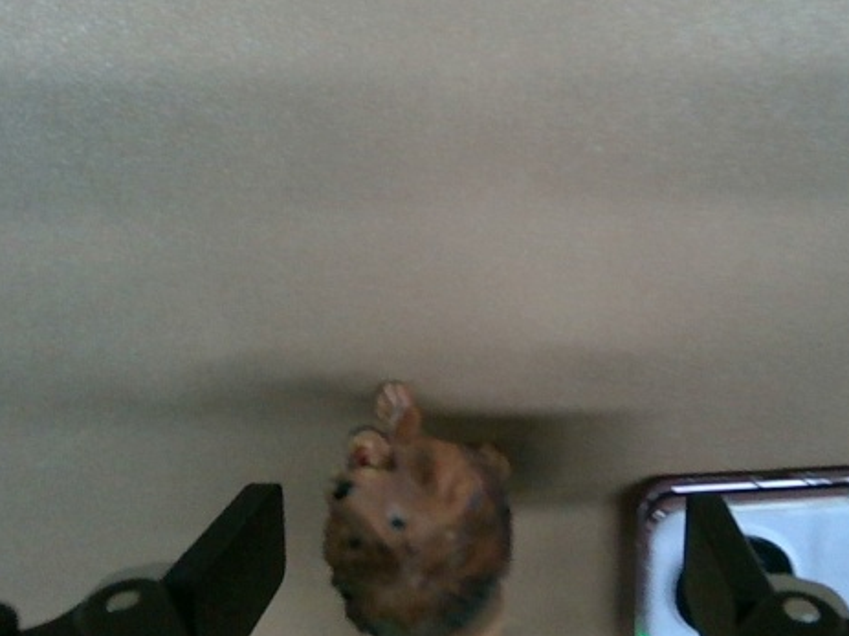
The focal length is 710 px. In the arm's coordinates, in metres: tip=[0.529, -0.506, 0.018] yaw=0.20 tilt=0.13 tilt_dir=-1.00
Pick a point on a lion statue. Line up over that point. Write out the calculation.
Lion statue: pixel (418, 541)
Spot straight below the gripper: (485, 536)
Error right in the picture ≈ -0.013 m
Error up in the picture ≈ 0.010 m
Picture right, in the arm's axes = (cos(yaw), sin(yaw)) = (cos(0.20), sin(0.20)) = (0.980, 0.199)
Picture up, in the arm's axes = (-sin(yaw), cos(yaw)) = (-0.199, 0.980)
Move = error right · picture right + error up · picture up = -0.013 · (0.980, 0.199) + 0.010 · (-0.199, 0.980) = (-0.015, 0.007) m
Goal = tip + move = (0.529, -0.506) + (-0.015, 0.007) = (0.514, -0.499) m
Distance to move = √((-0.015)² + 0.007²) = 0.017 m
Lined up already (within 0.02 m)? 0.017 < 0.02, so yes
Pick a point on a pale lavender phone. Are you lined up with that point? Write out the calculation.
Pale lavender phone: pixel (800, 525)
Spot straight below the gripper: (485, 536)
Error right in the picture ≈ 0.077 m
Error up in the picture ≈ -0.005 m
Picture right, in the arm's axes = (cos(yaw), sin(yaw)) = (cos(0.20), sin(0.20)) = (0.980, 0.199)
Picture up, in the arm's axes = (-sin(yaw), cos(yaw)) = (-0.199, 0.980)
Move = error right · picture right + error up · picture up = 0.077 · (0.980, 0.199) + (-0.005) · (-0.199, 0.980) = (0.076, 0.010) m
Goal = tip + move = (0.529, -0.506) + (0.076, 0.010) = (0.605, -0.496) m
Distance to move = √(0.076² + 0.010²) = 0.077 m
Lined up (within 0.02 m)? 0.077 ≥ 0.02, so no
